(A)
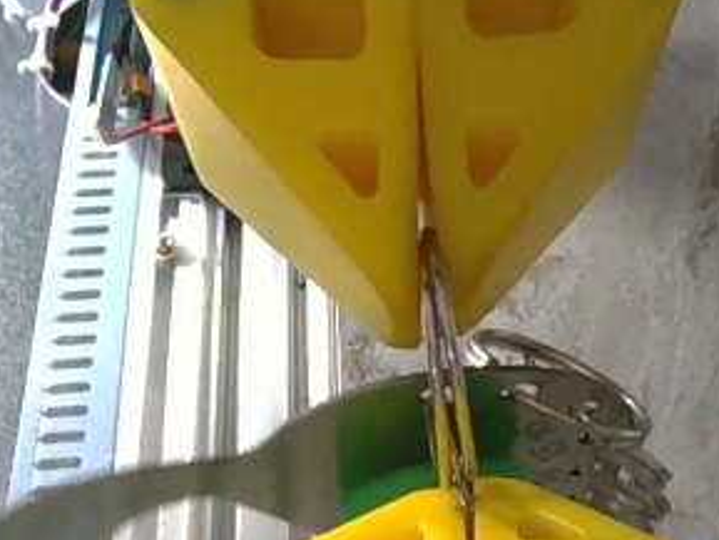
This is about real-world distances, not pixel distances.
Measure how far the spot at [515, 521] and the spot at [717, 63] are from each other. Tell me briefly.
Roughly 0.476 metres in a straight line.

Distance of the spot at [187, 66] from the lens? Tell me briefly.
Depth: 0.085 metres.

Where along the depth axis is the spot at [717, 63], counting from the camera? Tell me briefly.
Looks like 0.505 metres.

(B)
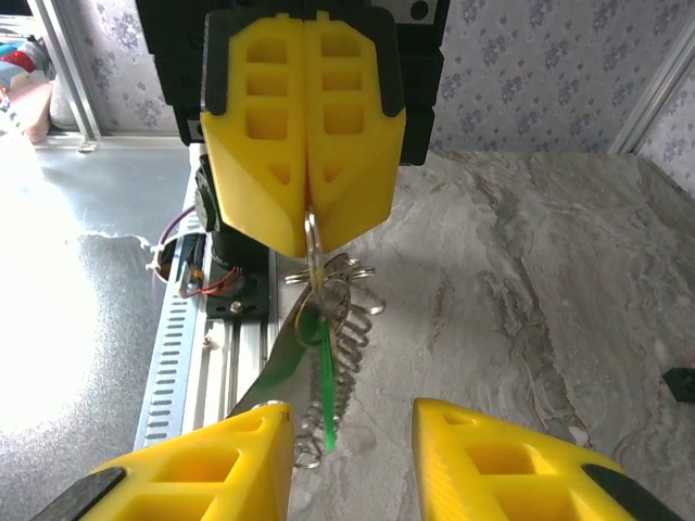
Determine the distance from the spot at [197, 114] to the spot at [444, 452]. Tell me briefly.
They're about 0.148 metres apart.

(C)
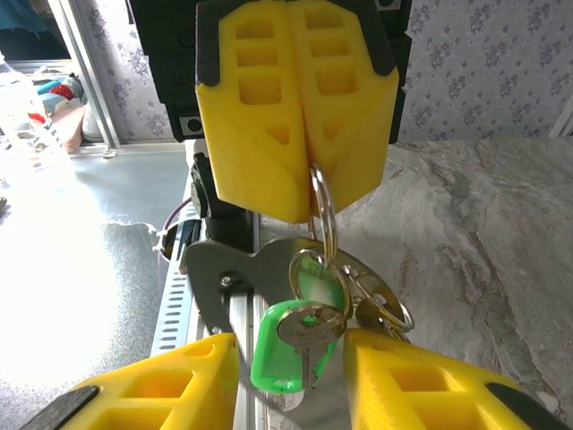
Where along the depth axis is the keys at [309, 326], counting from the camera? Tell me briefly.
Close to 0.090 metres.

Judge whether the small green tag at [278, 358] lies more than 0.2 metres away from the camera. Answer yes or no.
No.

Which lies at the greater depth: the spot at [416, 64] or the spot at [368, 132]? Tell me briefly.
I'd go with the spot at [416, 64].

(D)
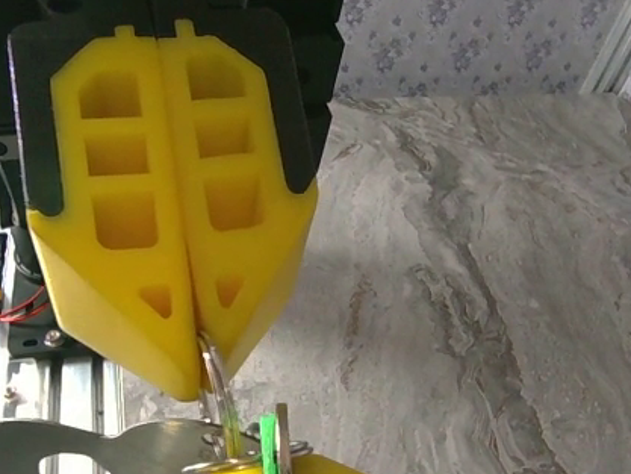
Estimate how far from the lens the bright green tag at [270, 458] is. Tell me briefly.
0.076 metres from the camera.

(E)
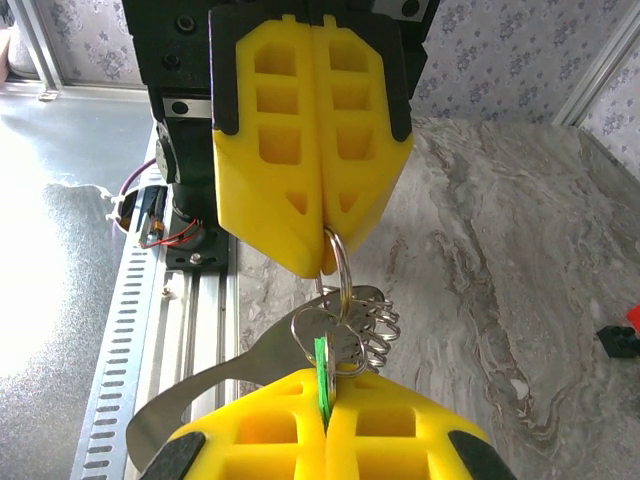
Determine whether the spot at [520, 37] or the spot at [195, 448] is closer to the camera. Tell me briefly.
The spot at [195, 448] is closer to the camera.

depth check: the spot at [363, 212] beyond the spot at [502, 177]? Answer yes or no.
No.

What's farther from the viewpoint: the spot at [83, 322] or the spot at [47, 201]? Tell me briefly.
The spot at [47, 201] is deeper.

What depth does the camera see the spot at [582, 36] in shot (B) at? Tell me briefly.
0.715 metres, roughly.

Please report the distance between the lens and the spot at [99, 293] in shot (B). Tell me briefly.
It's roughly 0.485 metres from the lens.

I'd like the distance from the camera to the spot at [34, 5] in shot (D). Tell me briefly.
Estimated at 0.117 metres.

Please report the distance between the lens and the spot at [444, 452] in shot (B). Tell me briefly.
Maybe 0.069 metres.

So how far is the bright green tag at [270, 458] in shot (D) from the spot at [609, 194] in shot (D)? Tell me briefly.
Estimated: 0.705 metres.

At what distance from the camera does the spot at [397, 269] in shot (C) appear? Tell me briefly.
Approximately 0.489 metres.

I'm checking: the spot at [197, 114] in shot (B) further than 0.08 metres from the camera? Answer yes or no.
Yes.

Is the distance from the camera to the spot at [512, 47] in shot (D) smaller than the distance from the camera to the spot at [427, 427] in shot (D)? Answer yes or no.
No.

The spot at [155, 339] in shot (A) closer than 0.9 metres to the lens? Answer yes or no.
Yes.

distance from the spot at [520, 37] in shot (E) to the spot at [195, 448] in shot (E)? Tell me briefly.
Looks like 0.870 metres.

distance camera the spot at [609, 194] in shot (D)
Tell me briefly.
I'd estimate 0.692 metres.

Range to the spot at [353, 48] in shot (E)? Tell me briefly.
That's 0.104 metres.

